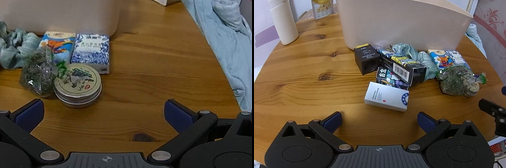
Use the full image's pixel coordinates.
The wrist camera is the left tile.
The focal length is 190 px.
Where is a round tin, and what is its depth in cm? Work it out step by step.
Position in the image: (78, 85)
Edges: (65, 73), (95, 100)
Size in pixels = √((95 − 65)² + (100 − 73)²) = 40 px
Physical size ≈ 4.5 cm
Distance = focal length × physical size ÷ size in pixels = 190 × 4.5 ÷ 40 = 21.4 cm
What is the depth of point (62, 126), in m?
0.18
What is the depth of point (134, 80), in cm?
24.1
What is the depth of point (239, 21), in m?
0.52
